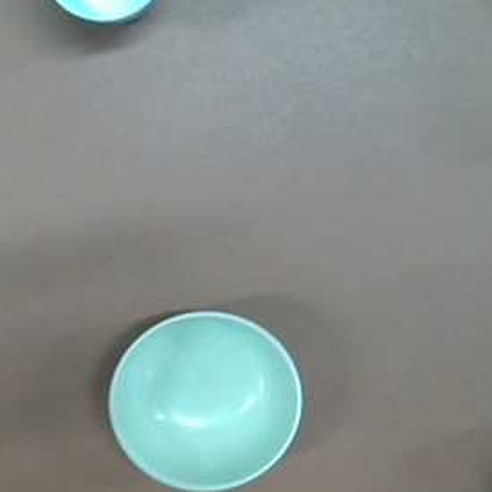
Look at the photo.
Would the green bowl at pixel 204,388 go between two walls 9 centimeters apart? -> no
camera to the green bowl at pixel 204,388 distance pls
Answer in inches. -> Around 21.3 inches.
